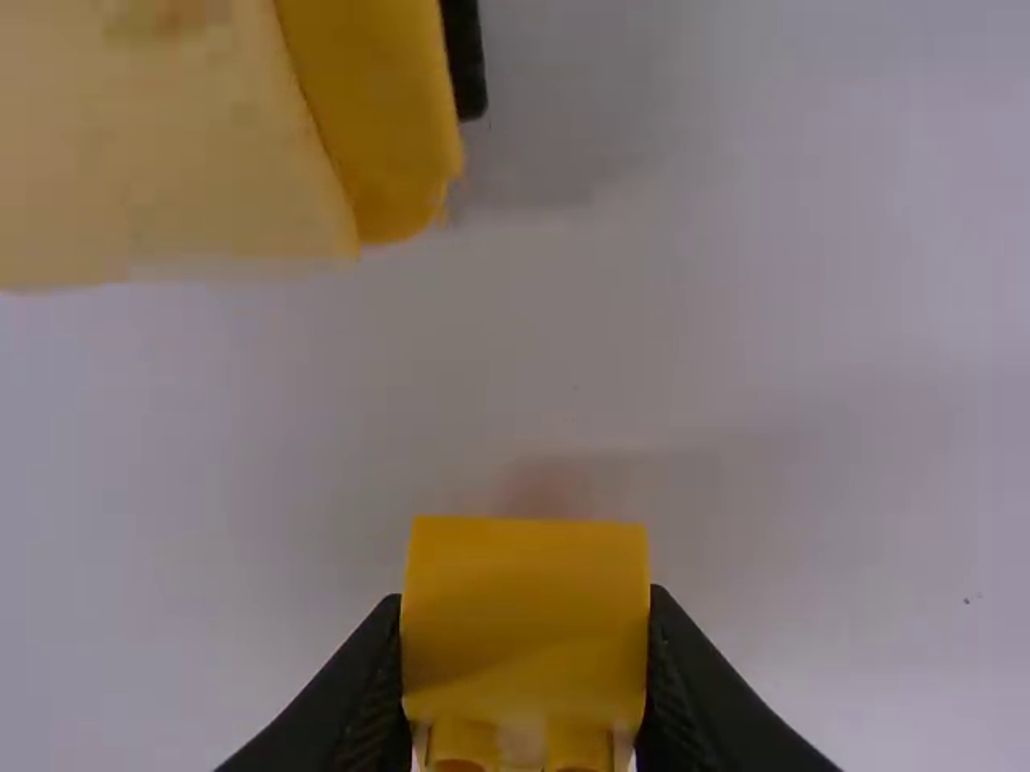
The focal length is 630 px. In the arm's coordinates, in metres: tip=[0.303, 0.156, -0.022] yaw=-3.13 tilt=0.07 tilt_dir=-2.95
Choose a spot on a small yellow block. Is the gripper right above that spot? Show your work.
Small yellow block: pixel (525, 587)
Spot straight below the gripper: (521, 624)
Offset right in the image ≈ -0.001 m
Offset up in the image ≈ 0.015 m
Image right, in the arm's axes = (cos(yaw), sin(yaw)) = (cos(-3.13), sin(-3.13)) = (-1.000, -0.012)
Image up, in the arm's axes = (-sin(yaw), cos(yaw)) = (0.012, -1.000)
Move = offset right × image right + offset up × image up = -0.001 × (-1.000, -0.012) + 0.015 × (0.012, -1.000) = (0.001, -0.015) m
Target = tip + move = (0.303, 0.156) + (0.001, -0.015) = (0.304, 0.141) m
Length of the move = √(0.001² + (-0.015)²) = 0.015 m
Lined up (within 0.02 m)? 0.015 < 0.02, so yes
